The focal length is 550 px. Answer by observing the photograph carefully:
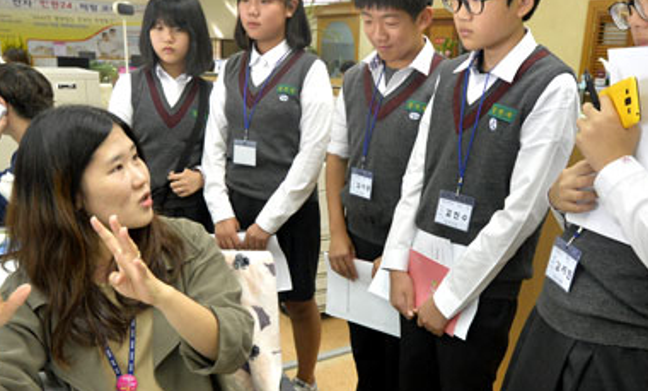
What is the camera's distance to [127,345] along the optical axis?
3.64 feet

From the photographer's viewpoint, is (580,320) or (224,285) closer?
(580,320)

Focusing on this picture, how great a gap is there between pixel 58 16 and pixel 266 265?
12.9 ft

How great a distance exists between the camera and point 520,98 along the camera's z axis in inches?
49.9

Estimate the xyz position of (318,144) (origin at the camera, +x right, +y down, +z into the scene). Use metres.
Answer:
(-0.02, -0.18, 1.94)

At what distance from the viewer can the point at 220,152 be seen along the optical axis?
2.08 metres

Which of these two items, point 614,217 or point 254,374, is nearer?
point 614,217

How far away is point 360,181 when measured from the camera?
175 centimetres

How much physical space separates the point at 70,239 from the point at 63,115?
0.82ft

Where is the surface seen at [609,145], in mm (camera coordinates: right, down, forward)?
(464, -81, 904)

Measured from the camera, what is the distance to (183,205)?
6.91 ft

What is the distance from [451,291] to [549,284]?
284mm

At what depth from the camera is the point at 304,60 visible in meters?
1.96

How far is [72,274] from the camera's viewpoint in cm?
108

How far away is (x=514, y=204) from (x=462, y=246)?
19 centimetres

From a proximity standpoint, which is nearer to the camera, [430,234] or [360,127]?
[430,234]

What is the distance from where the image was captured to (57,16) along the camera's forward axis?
168 inches

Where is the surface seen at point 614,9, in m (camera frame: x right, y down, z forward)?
(0.54, -0.35, 1.03)

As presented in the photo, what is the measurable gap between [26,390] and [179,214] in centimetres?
119

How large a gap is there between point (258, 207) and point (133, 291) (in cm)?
112

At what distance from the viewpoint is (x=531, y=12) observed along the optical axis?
1.33m

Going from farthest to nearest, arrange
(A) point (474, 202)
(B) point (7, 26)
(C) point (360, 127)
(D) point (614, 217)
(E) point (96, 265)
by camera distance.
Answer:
(B) point (7, 26) > (C) point (360, 127) > (A) point (474, 202) > (E) point (96, 265) > (D) point (614, 217)

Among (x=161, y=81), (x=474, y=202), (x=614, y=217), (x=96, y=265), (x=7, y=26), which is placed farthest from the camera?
(x=7, y=26)
